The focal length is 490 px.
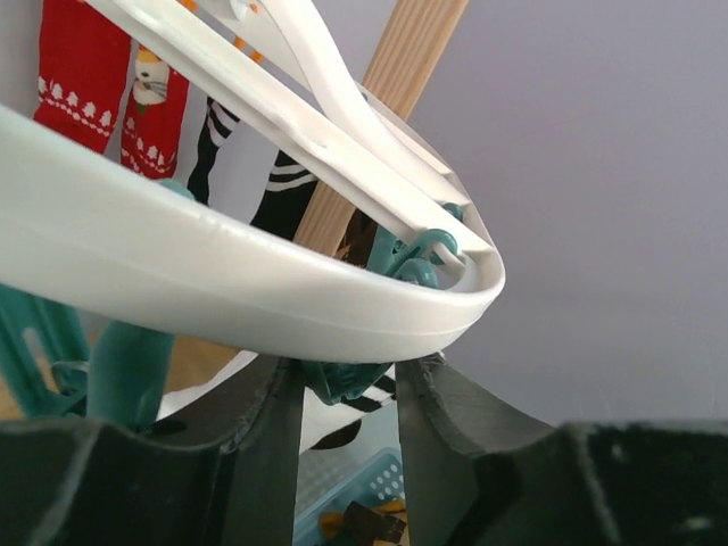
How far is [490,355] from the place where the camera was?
0.685 meters

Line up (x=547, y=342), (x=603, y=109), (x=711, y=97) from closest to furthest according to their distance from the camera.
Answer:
(x=711, y=97), (x=603, y=109), (x=547, y=342)

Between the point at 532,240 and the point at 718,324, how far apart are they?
213mm

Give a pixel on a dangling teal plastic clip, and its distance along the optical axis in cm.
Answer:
[332,380], 12.5 cm

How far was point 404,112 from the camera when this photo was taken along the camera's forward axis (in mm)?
397

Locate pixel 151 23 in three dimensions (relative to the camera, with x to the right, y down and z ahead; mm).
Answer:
(-70, -82, 158)

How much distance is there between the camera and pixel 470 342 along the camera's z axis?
706mm

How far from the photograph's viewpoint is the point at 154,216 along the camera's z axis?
0.069 m

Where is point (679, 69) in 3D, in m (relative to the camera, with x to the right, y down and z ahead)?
(0.314, -0.202, 0.487)

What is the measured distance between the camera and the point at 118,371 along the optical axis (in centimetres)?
9.3

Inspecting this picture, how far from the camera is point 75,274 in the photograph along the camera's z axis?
0.072 m

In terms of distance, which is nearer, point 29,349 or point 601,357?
point 29,349

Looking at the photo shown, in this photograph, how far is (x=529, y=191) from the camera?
2.014 feet

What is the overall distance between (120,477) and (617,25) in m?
0.628

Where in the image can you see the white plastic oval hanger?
(156, 262)

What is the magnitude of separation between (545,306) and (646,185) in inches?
7.15

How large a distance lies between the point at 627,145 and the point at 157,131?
1.580 ft

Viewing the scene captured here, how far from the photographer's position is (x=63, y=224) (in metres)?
0.068

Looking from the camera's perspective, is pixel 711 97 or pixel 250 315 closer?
pixel 250 315
